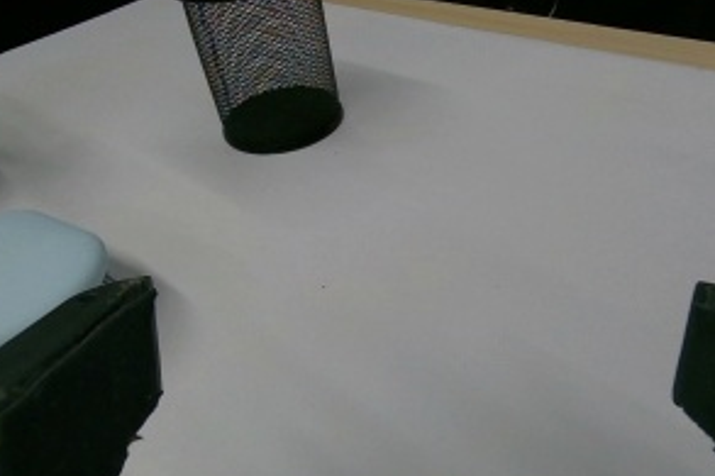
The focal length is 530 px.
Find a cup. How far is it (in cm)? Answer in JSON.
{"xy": [250, 1], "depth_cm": 27.7}
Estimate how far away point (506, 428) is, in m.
0.18
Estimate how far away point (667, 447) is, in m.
0.17
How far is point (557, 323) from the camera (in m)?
0.21
